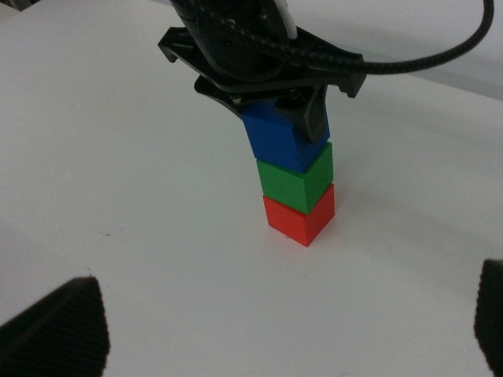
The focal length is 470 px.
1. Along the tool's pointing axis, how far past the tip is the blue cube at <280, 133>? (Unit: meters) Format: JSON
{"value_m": 0.259}
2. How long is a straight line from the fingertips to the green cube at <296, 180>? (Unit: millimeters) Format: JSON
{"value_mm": 288}
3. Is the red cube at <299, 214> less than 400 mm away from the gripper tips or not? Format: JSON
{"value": true}
